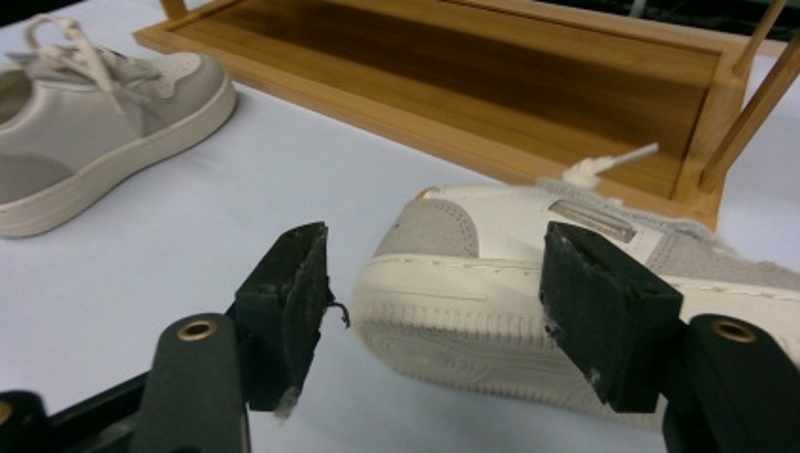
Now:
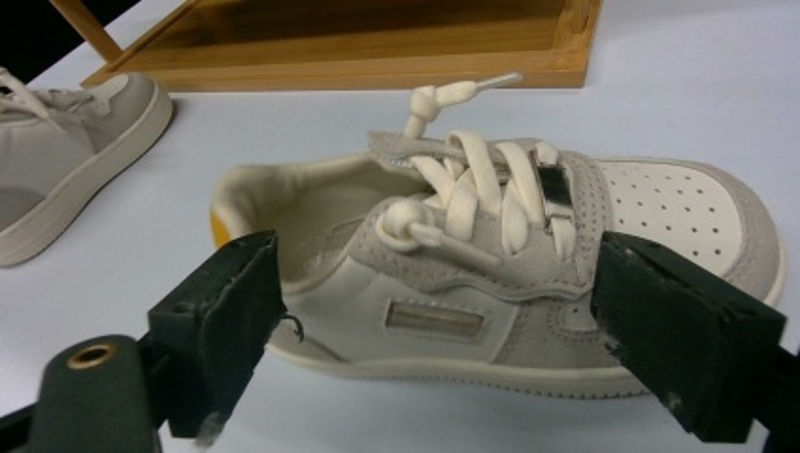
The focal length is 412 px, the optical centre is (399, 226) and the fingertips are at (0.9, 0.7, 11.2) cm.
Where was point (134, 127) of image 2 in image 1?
[192, 118]
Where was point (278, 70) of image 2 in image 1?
[362, 106]
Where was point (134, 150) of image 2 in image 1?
[183, 141]
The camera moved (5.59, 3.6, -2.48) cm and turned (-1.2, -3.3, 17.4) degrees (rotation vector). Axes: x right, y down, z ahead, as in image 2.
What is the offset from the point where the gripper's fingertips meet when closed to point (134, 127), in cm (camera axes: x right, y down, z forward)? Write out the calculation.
Match in image 1: (192, 118)
Lens distortion: small
Without the rotation = (192, 118) rotated by (1.2, 3.3, -17.4) degrees = (197, 174)
Disparity in x = 197 - 134 = 63 px
Pixels from centre = 197 - 399 = -202 px
Depth = (focal length * move right - pixels from centre * move ahead) / disparity = (412 * 5.59 - (-202) * (-2.48)) / 63 = (2303.08 - 500.96) / 63 = 1802.12 / 63 = 28.6 cm
Right of the camera ≈ -18.6 cm
Down from the camera ≈ -6.9 cm
From the fingertips = (right, down, depth) - fingertips = (-18.6, -6.9, 28.6) - (0.9, 0.7, 11.2) = (-19.5, -7.6, 17.4) cm
Between the fingers? no
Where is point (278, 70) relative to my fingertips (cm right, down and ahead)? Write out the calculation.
Match in image 1: (362, 106)
Lens distortion: small
Without the rotation = (362, 106) rotated by (1.2, 3.3, -17.4) degrees = (350, 110)
Disparity in x = 350 - 278 = 72 px
Pixels from centre = 350 - 399 = -49 px
Depth = (focal length * move right - pixels from centre * move ahead) / disparity = (412 * 5.59 - (-49) * (-2.48)) / 72 = (2303.08 - 121.52) / 72 = 2181.56 / 72 = 30.3 cm
Right of the camera = (x - centre x) * depth / focal length = (278 - 399) * 30.3 / 412 = -8.9 cm
Down from the camera = (y - centre y) * depth / focal length = (70 - 226) * 30.3 / 412 = -11.5 cm
From the fingertips = (right, down, depth) - fingertips = (-8.9, -11.5, 30.3) - (0.9, 0.7, 11.2) = (-9.8, -12.2, 19.1) cm
Between the fingers? no
